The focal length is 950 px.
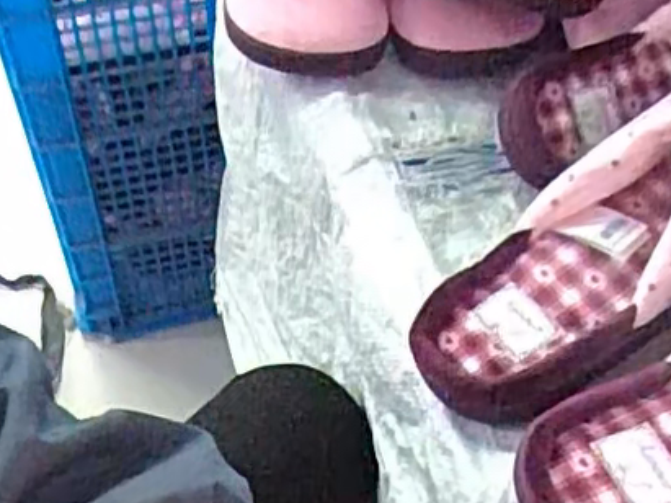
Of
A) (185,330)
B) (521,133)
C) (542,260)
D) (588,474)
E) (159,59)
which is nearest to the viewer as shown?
(588,474)

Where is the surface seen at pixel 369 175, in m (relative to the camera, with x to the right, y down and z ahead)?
(0.017, -0.042, 0.543)

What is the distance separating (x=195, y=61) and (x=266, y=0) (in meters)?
0.331

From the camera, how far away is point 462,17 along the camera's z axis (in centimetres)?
59.3

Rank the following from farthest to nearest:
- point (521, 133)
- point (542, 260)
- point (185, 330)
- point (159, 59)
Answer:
point (185, 330) > point (159, 59) > point (521, 133) > point (542, 260)

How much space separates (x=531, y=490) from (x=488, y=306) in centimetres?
9.1

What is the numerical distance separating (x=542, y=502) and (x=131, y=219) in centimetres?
71.5

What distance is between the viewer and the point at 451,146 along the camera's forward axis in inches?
22.03

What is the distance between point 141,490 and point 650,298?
23.6cm

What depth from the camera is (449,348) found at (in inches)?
17.11

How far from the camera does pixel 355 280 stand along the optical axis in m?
0.512

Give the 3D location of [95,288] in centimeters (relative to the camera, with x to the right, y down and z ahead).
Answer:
(-28.1, 4.3, 108.4)

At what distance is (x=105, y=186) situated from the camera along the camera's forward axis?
38.45 inches

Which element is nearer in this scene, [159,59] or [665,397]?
[665,397]

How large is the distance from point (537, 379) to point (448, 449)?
0.167ft

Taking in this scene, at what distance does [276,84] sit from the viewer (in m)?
0.618

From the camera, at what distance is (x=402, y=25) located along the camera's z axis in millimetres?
606

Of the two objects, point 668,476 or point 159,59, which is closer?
point 668,476

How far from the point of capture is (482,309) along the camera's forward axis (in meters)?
0.441

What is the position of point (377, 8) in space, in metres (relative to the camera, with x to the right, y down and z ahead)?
(0.023, -0.146, 0.600)

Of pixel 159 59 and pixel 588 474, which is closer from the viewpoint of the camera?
pixel 588 474

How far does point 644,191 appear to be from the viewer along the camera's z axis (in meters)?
0.462

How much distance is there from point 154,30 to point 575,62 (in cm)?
46.2
